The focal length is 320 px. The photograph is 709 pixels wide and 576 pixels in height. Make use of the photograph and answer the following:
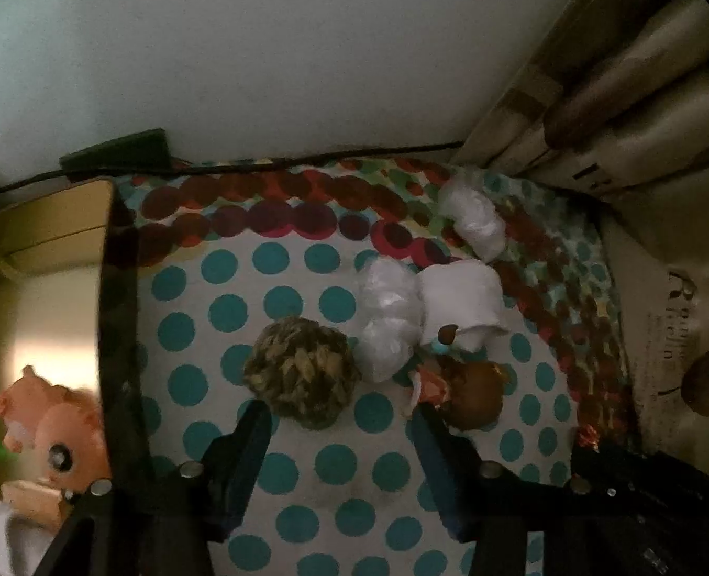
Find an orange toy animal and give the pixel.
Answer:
(53,431)

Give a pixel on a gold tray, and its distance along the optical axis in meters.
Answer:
[105,295], 0.120 meters

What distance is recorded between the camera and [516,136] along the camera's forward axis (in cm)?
26.6

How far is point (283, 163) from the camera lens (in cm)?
23.8

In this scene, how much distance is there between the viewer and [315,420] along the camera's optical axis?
14.3 centimetres

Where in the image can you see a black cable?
(294,161)

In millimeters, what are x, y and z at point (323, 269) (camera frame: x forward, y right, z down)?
(211, -20, -12)

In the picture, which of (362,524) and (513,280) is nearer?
(362,524)

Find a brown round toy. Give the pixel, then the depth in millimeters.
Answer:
[472,394], 165 millimeters

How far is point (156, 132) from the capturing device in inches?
7.65

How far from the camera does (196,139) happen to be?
21.7 cm

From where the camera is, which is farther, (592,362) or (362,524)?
(592,362)

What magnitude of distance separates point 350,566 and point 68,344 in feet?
0.718

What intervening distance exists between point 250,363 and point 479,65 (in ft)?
0.909

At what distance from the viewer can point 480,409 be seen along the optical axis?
0.533 feet

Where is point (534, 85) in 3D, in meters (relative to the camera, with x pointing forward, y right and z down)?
(0.207, 0.157, -0.181)

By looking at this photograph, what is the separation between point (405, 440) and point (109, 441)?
0.525ft

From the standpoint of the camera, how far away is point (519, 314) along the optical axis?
0.794 feet

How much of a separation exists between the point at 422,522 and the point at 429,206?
24.1 cm

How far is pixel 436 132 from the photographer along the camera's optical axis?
268 mm

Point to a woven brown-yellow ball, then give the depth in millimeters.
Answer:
(301, 373), 132 millimeters

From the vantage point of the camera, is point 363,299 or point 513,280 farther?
point 513,280

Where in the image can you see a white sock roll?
[6,541]
